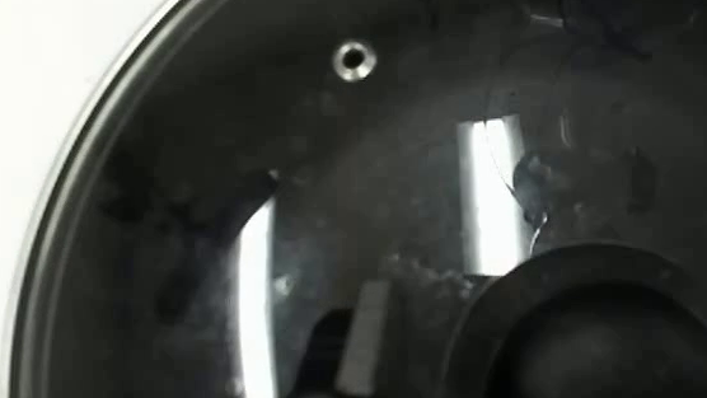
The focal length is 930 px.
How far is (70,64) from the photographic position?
35.0cm

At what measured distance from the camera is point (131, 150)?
0.788 ft

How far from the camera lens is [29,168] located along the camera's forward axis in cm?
35.1

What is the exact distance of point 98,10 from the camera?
1.146 feet

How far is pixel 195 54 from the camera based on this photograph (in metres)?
0.235

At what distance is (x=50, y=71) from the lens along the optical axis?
0.351 meters

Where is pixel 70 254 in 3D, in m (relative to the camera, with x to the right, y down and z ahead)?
(-0.069, 0.014, 0.242)

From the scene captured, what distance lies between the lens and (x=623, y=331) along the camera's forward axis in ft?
0.521

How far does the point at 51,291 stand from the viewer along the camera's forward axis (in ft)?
0.793

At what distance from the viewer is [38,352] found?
242mm
